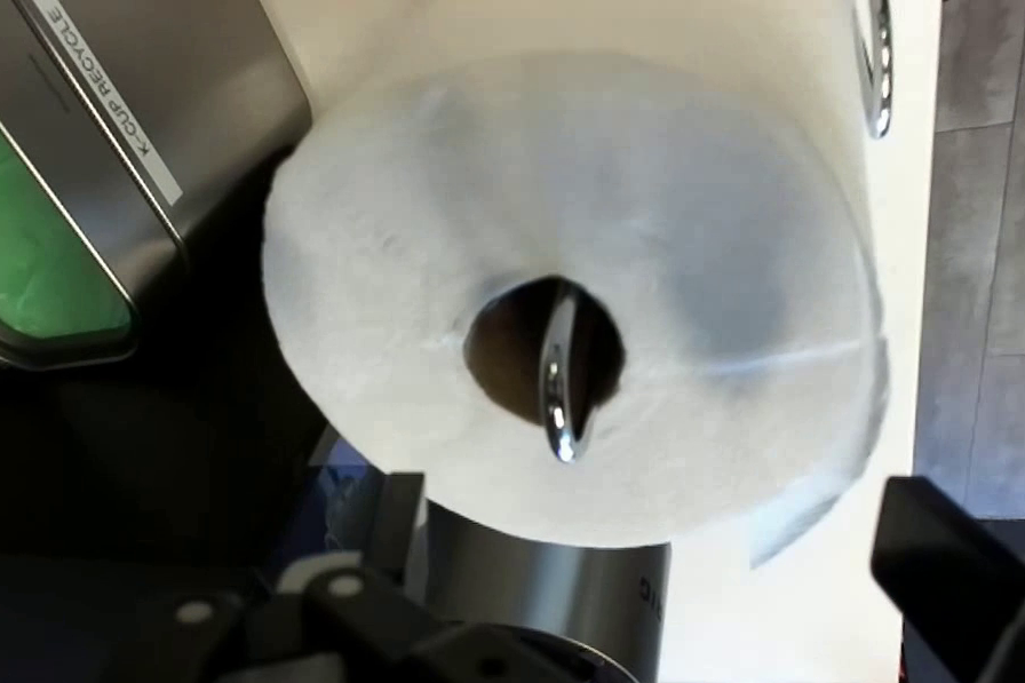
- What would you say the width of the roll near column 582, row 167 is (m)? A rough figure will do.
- I'd say 0.14m.
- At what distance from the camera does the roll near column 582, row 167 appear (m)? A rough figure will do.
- About 0.16m from the camera.
